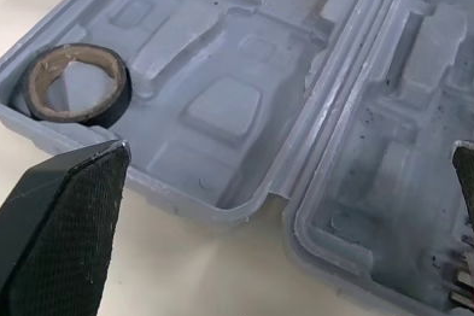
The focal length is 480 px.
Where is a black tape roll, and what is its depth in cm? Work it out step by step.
Location: (52, 60)
Endpoints: (24, 78), (130, 88)
Apparent size = √((130 − 24)² + (88 − 78)²) = 106 px
Actual size ≈ 4.5 cm
Depth = focal length × actual size ÷ apparent size = 480 × 4.5 ÷ 106 = 20.4 cm
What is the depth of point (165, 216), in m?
0.177
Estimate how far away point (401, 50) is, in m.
0.223
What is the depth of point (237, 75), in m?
0.217
